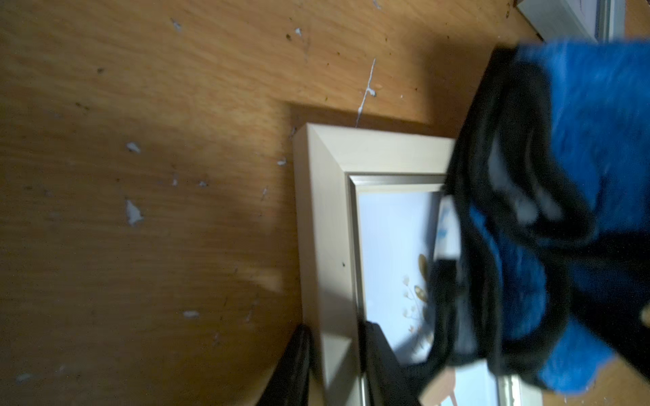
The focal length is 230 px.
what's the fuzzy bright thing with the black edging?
it looks like a blue cloth with black trim.
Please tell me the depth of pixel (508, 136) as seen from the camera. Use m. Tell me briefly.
Roughly 0.102 metres.
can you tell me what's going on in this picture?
a dark gripper is at the edge of a pale picture frame lying on a wooden surface, with a blue and black cloth bunched up over part of the frame.
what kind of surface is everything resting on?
it's a brown wooden surface with some white specks and scuffs on it.
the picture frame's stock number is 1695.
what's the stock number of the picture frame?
1695
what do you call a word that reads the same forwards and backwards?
a palindrome
